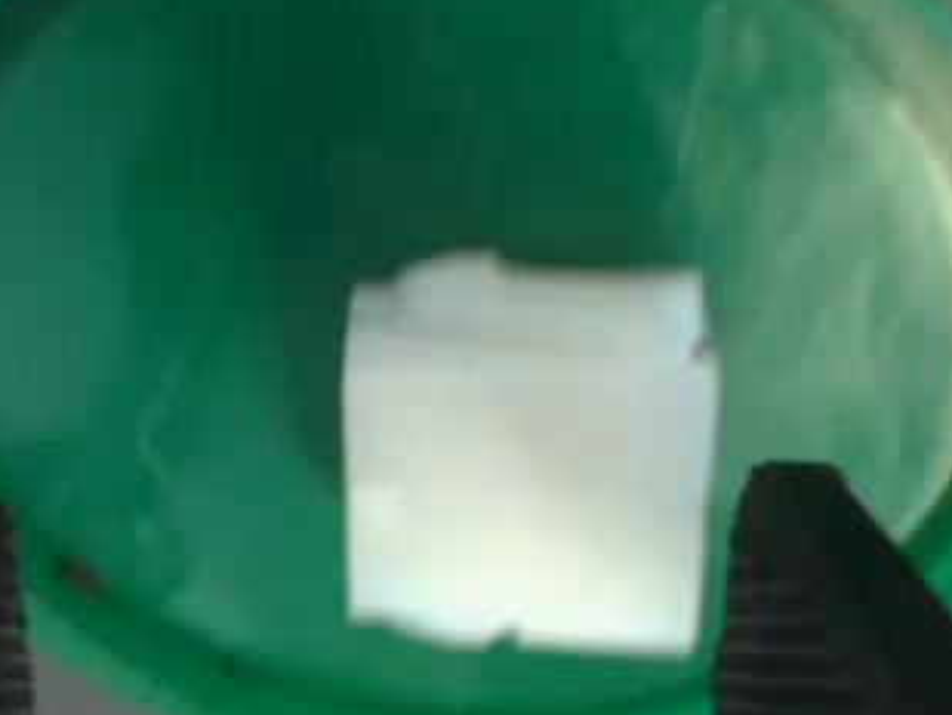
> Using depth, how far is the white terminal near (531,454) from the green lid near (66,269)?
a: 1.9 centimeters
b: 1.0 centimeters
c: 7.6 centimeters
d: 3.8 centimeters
d
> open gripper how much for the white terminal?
2.8 centimeters
